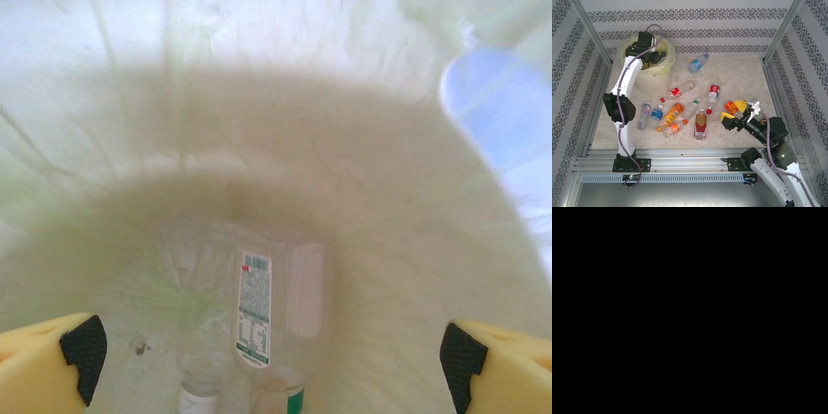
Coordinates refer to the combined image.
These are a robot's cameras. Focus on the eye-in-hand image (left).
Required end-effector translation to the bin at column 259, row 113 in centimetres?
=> 0.7 left, 4.2 up, 9.9 forward
